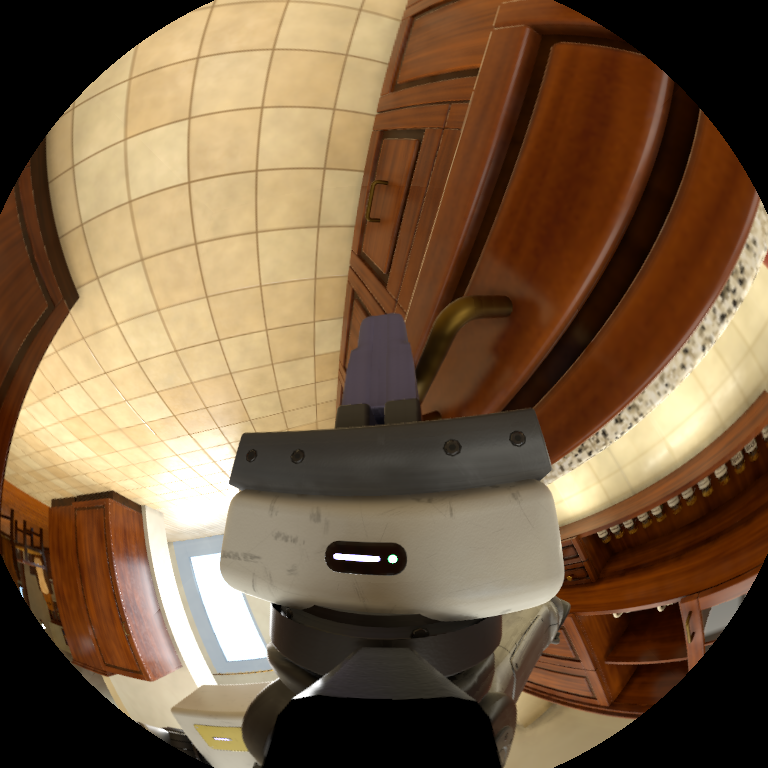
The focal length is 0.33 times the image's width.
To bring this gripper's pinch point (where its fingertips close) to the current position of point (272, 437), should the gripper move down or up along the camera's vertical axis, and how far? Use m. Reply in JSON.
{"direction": "down", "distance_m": 0.038}

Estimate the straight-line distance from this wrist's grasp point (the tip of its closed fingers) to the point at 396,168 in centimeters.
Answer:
52.6

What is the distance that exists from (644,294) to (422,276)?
0.443 feet

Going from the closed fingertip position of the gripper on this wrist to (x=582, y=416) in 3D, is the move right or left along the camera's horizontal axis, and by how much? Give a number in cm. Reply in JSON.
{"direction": "right", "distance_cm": 7.9}

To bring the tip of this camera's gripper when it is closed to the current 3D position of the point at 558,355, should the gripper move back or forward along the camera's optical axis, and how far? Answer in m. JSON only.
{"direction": "back", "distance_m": 0.031}

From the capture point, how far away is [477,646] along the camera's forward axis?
3.0cm

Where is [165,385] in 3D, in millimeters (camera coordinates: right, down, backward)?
(-975, 7, -833)

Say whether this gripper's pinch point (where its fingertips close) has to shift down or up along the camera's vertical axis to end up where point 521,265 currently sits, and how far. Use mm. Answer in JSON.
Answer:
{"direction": "up", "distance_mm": 33}

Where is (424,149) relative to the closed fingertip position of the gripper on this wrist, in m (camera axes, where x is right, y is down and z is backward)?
(0.072, -0.408, -0.188)

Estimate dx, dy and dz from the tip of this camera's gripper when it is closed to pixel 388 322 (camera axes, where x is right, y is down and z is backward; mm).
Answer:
(0, -6, 21)

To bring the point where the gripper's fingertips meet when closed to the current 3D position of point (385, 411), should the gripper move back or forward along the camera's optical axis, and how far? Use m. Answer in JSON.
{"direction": "back", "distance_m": 0.050}

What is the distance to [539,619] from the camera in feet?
0.352

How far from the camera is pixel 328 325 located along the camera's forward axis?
104.4cm

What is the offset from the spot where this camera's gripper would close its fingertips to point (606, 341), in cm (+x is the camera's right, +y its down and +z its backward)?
(7.9, 0.5, 6.3)

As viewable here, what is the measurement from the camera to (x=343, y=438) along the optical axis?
2.74 inches

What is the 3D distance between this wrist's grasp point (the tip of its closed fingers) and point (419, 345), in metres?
0.062

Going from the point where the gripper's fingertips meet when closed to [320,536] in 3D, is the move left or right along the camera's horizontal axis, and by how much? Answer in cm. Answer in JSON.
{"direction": "left", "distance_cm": 1.8}

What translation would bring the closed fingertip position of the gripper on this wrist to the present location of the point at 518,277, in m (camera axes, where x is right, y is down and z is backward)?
(0.060, -0.028, 0.032)

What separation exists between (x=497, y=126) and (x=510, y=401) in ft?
0.497
